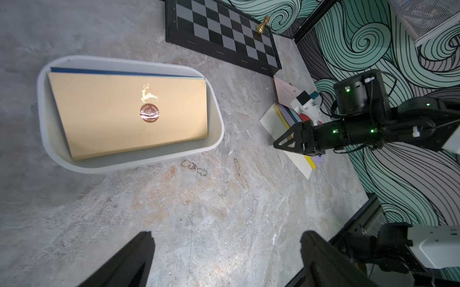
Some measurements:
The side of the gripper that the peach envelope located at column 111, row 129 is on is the left.
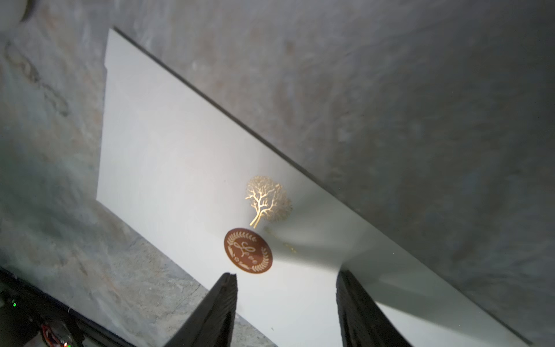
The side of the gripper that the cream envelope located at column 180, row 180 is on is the left.
